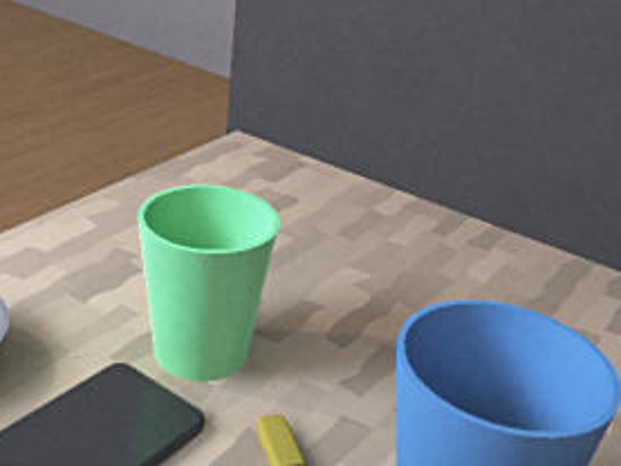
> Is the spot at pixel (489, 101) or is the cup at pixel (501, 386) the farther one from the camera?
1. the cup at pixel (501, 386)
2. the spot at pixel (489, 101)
2
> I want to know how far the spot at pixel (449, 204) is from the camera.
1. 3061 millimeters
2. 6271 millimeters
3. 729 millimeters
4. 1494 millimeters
3
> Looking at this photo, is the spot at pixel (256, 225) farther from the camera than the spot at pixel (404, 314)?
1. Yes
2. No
2
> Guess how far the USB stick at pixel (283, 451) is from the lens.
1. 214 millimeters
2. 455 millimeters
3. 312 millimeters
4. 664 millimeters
2
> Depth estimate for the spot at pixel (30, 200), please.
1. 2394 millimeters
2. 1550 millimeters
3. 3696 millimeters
1
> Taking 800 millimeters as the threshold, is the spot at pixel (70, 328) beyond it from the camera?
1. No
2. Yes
1
